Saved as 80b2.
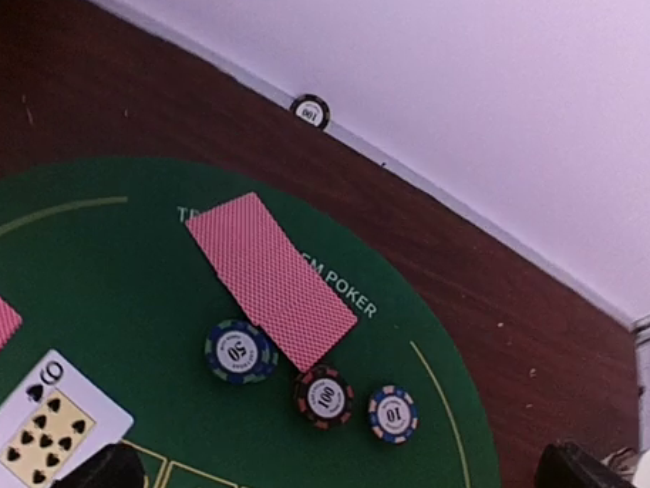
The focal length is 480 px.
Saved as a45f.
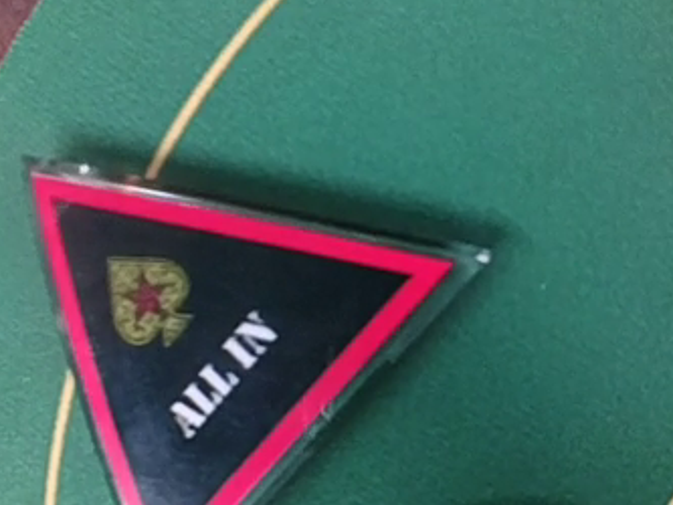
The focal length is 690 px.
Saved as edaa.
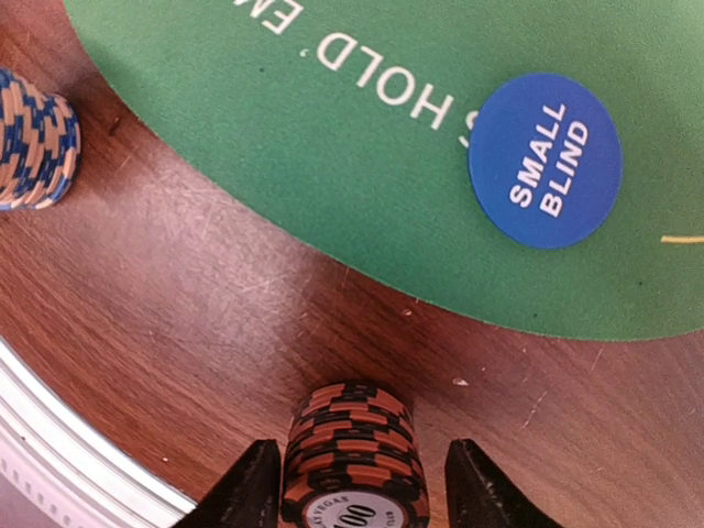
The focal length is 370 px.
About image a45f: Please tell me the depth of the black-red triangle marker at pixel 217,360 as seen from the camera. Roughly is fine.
3 inches
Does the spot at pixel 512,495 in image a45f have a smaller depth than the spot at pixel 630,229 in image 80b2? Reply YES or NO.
YES
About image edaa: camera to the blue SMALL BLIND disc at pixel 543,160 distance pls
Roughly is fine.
3 inches
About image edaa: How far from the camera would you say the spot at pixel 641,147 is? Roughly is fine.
4 inches
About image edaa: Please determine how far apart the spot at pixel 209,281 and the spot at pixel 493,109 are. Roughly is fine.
4 inches
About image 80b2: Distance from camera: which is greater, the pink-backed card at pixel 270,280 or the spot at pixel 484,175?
the spot at pixel 484,175
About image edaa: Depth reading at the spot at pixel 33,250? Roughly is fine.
4 inches
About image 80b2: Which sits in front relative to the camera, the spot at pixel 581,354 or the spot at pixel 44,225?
the spot at pixel 44,225
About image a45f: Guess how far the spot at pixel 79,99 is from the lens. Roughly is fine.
4 inches
